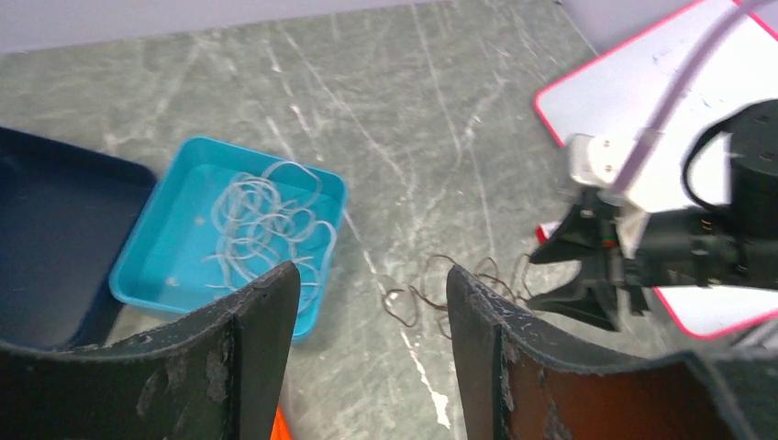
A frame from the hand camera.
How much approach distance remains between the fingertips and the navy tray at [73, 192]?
20.6 cm
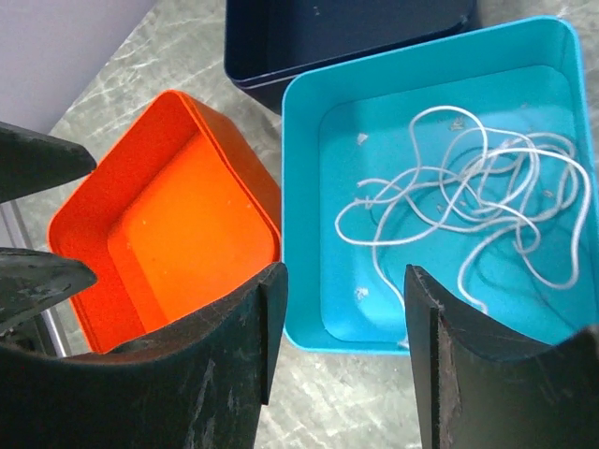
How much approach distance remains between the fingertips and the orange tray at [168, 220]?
16.3 cm
